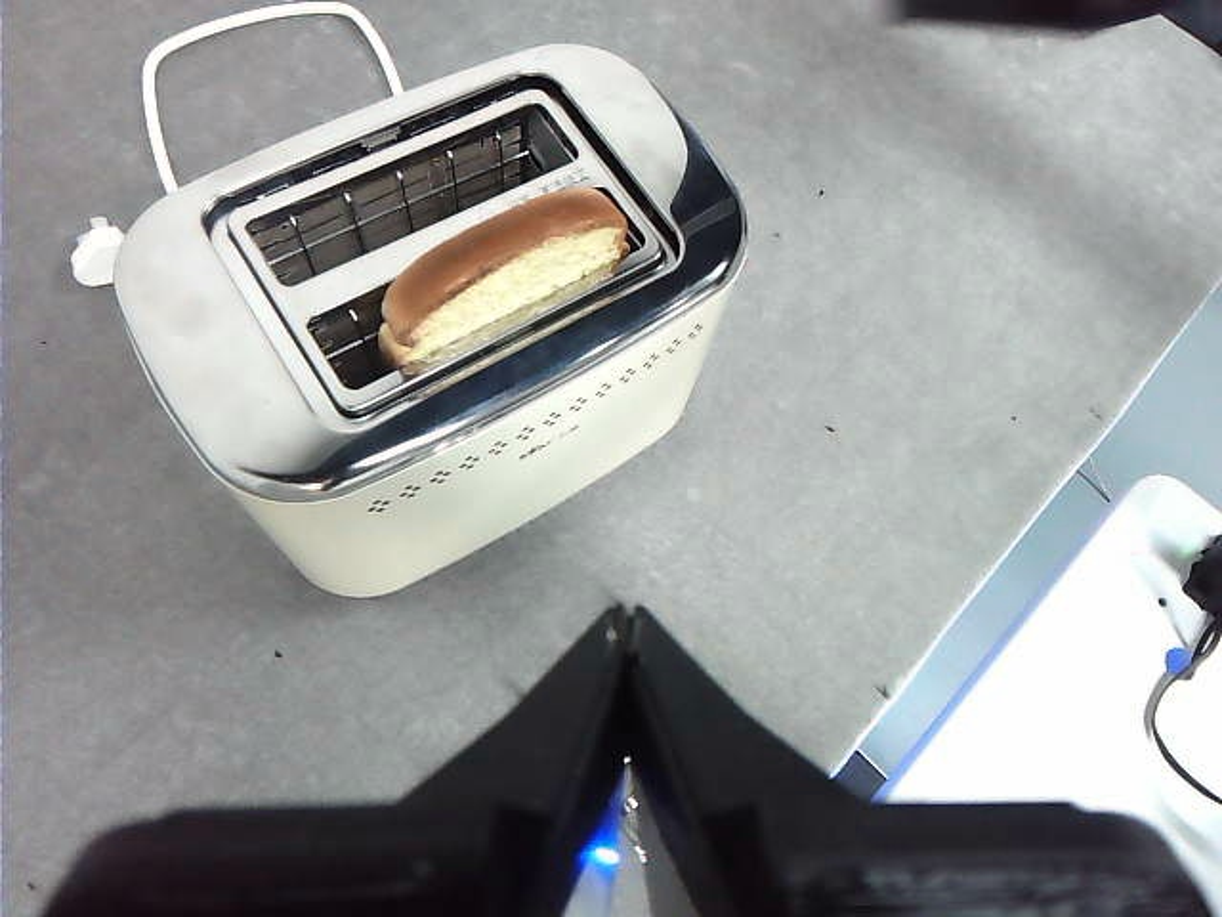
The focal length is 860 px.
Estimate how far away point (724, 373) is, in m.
0.561
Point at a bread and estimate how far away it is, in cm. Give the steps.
Location: (545, 249)
Endpoints: (381, 331), (620, 212)
Size in pixels = sqrt((620 - 381)^2 + (331 - 212)^2) = 267 px
Physical size ≈ 10.8 cm
Distance from the camera = focal length * physical size / size in pixels = 860 * 10.8 / 267 = 34.8 cm
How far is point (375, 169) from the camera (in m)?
0.377
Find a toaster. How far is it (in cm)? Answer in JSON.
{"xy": [379, 472], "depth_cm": 32.6}
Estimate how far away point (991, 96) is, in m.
0.685
